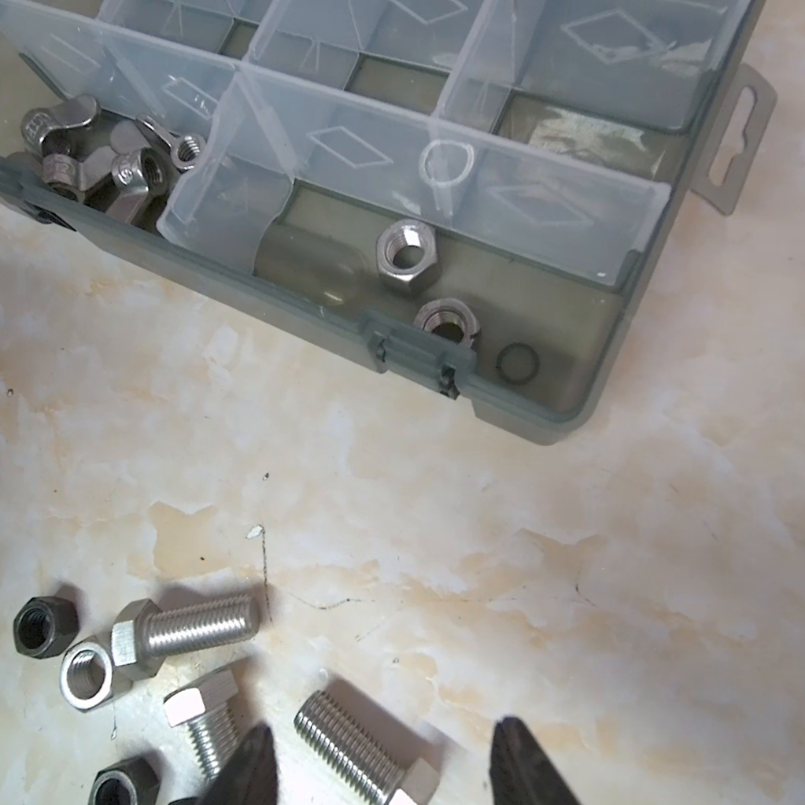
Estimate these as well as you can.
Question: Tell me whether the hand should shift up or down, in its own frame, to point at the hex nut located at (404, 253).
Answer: up

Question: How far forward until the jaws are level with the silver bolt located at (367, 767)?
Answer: 4.8 cm

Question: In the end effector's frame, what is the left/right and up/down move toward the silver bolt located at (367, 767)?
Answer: 0.4 cm to the left and 7.6 cm down

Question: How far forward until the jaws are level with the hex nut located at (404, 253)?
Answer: 16.6 cm

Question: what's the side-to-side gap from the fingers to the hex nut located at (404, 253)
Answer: 1.1 cm to the right

